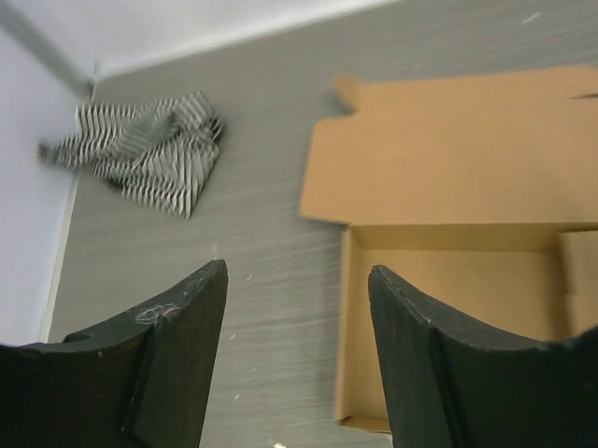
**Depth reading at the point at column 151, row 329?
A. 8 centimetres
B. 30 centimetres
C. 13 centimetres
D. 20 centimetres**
A. 8 centimetres

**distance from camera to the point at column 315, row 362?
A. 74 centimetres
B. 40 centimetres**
B. 40 centimetres

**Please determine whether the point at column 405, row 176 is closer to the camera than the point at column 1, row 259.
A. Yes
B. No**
A. Yes

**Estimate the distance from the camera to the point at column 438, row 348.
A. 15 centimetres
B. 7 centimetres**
B. 7 centimetres

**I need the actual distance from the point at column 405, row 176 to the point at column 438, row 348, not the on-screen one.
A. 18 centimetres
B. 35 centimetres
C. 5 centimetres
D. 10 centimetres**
B. 35 centimetres

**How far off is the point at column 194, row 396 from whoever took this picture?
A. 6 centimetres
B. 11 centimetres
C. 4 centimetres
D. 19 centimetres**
B. 11 centimetres

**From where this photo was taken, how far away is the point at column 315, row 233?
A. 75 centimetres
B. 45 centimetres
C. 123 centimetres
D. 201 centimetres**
B. 45 centimetres

